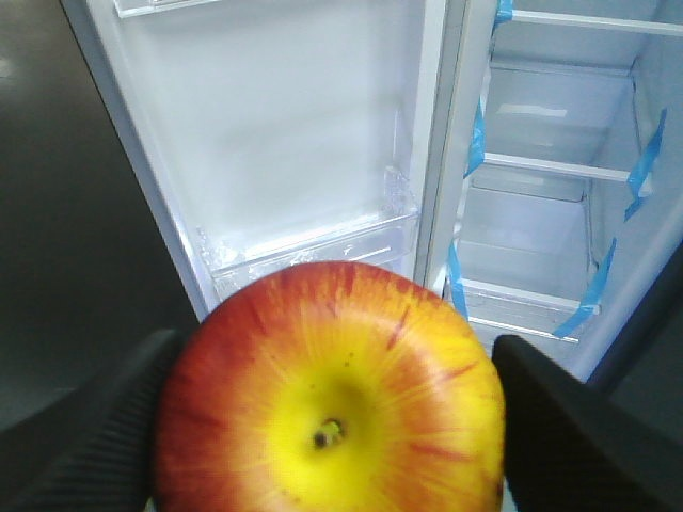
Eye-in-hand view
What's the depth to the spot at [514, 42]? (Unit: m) About 1.120m.
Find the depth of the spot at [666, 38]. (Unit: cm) About 90.9cm.
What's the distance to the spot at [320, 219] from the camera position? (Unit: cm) About 71.9cm.
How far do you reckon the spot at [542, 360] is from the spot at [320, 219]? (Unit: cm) About 62.2cm.
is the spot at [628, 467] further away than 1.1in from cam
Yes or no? Yes.
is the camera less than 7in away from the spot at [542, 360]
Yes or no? Yes.
